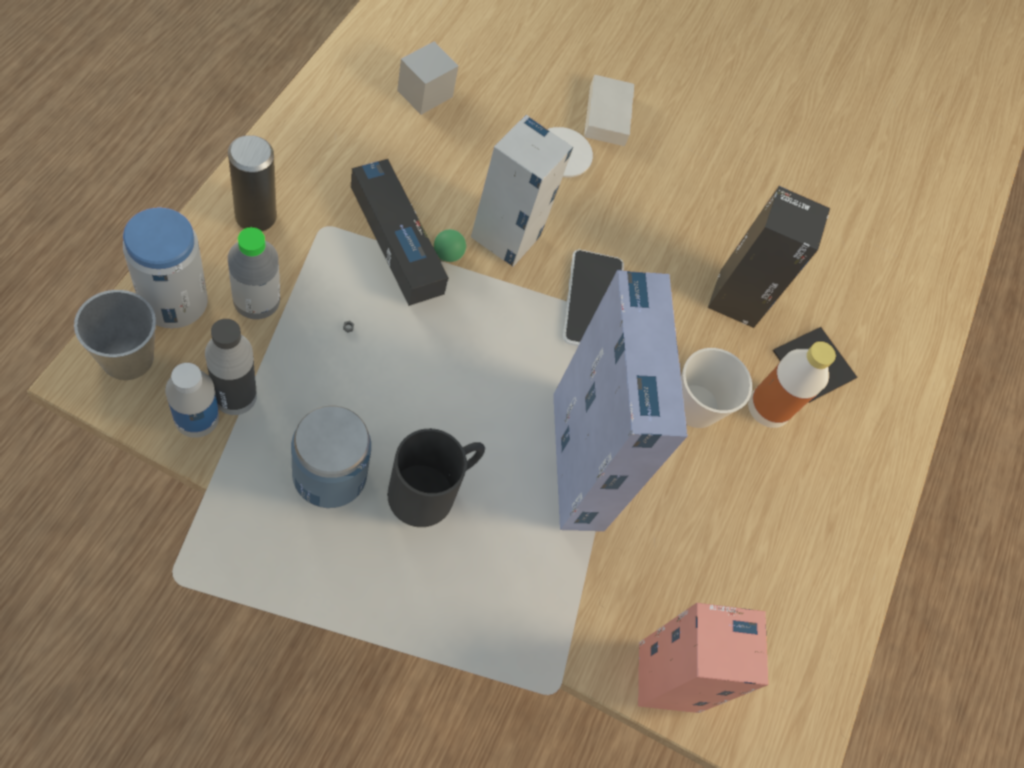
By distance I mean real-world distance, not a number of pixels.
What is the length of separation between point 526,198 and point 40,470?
1.183 metres

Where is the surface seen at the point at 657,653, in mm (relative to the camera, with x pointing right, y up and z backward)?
(156, -288, -1065)

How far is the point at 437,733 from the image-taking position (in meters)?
1.793

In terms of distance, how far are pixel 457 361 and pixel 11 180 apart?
1.383m

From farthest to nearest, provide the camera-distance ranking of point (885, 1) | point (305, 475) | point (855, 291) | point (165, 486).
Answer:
1. point (165, 486)
2. point (885, 1)
3. point (855, 291)
4. point (305, 475)

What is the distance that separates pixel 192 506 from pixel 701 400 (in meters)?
1.063

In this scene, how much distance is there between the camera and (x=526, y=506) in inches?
46.62

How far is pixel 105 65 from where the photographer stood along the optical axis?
2294 mm

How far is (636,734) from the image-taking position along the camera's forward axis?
1856 mm

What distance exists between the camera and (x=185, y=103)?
2.289 meters

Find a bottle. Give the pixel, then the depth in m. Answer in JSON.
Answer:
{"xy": [791, 385], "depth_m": 1.201}

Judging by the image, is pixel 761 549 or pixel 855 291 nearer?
pixel 761 549

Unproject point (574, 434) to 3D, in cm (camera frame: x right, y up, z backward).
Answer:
(7.1, -5.7, -113.4)

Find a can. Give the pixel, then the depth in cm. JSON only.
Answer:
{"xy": [253, 182], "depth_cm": 118.3}

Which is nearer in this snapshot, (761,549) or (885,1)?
(761,549)

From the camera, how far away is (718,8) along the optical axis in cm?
162.1

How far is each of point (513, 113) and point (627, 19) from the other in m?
0.286

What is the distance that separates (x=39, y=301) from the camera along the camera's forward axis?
6.603 feet

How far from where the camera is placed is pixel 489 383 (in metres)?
1.246
